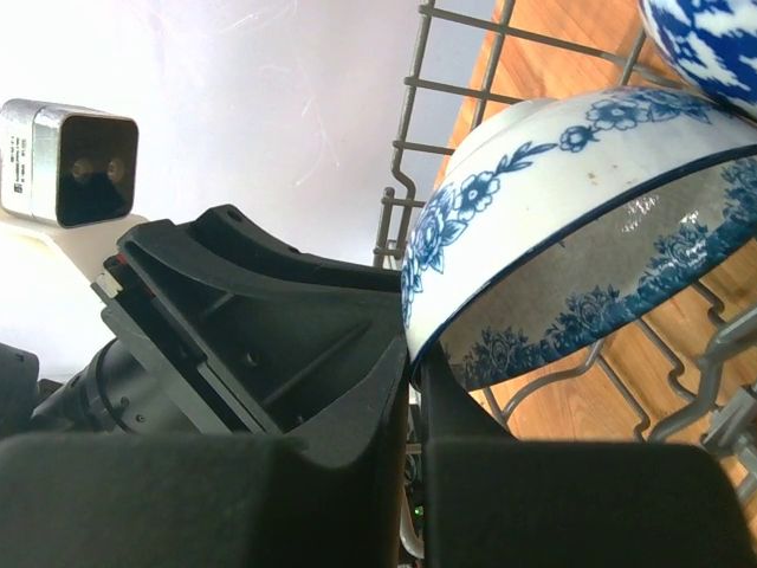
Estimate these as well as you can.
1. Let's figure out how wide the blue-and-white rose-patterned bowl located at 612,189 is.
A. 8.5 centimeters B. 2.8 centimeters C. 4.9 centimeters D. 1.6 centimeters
A
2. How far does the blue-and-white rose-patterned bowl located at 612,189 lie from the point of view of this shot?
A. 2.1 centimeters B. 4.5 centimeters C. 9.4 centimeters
C
